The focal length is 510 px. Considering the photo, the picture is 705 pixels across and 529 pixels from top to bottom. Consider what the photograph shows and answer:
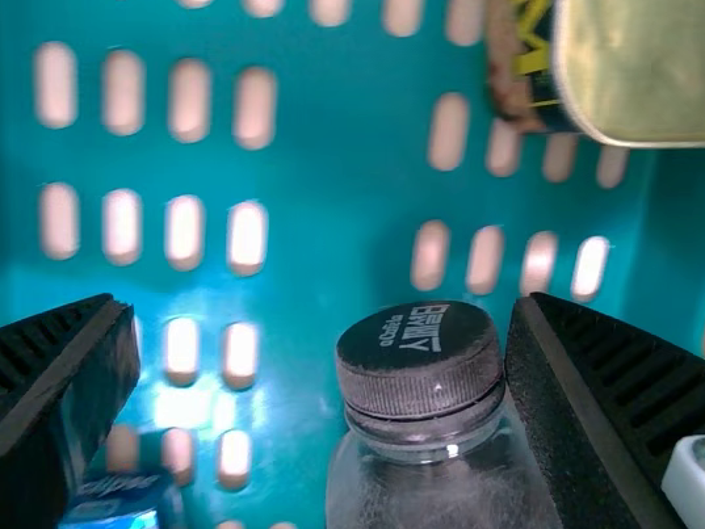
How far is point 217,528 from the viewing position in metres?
0.176

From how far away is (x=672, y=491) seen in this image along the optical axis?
0.205 feet

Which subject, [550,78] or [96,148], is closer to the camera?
[550,78]

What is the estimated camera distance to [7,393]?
0.081 metres

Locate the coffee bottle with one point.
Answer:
(449,503)

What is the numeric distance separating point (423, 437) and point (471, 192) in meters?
0.078

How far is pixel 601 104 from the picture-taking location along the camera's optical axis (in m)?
0.102

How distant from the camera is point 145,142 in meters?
0.143

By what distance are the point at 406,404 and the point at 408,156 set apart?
75mm

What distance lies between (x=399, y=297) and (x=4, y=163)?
0.389 ft

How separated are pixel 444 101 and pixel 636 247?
0.257 feet

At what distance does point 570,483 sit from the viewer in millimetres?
82

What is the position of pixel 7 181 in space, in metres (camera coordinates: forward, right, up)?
(0.142, -0.096, 0.023)

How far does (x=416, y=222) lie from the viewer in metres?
0.156

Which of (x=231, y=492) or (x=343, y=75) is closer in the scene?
(x=343, y=75)

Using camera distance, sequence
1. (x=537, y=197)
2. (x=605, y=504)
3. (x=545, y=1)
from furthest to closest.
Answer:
(x=537, y=197), (x=545, y=1), (x=605, y=504)

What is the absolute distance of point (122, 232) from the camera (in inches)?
5.85

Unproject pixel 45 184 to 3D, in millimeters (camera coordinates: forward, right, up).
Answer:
(143, -86, 22)
